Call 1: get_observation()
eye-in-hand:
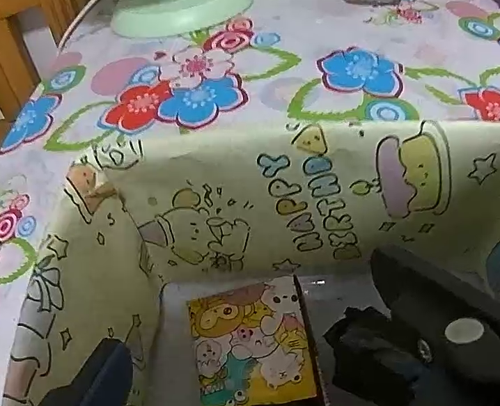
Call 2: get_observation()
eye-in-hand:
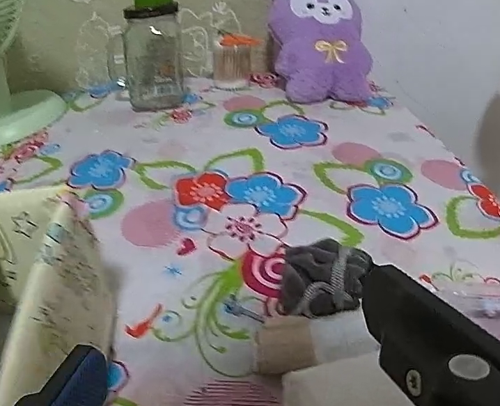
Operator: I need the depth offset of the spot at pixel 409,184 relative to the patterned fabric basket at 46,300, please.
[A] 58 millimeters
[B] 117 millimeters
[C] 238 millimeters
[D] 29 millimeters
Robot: C
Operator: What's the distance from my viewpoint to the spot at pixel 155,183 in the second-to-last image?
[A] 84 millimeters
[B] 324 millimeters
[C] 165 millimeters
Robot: C
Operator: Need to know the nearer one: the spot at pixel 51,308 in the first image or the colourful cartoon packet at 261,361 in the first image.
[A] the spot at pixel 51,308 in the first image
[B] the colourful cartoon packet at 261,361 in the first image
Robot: A
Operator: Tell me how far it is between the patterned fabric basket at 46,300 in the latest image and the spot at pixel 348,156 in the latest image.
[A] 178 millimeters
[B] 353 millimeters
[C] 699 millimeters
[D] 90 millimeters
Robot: B
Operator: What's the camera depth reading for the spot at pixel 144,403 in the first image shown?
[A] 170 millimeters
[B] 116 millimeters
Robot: A
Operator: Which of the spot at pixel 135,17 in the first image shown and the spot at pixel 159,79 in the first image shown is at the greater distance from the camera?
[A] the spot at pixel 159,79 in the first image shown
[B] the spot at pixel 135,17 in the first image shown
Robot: B
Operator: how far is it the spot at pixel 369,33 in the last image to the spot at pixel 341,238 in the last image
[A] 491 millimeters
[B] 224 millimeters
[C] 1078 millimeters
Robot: A
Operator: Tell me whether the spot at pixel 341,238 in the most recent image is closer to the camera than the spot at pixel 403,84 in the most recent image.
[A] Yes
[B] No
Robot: A
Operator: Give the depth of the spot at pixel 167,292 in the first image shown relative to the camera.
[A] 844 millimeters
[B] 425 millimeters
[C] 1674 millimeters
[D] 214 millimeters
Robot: D
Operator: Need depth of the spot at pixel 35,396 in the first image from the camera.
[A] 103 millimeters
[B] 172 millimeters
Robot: A
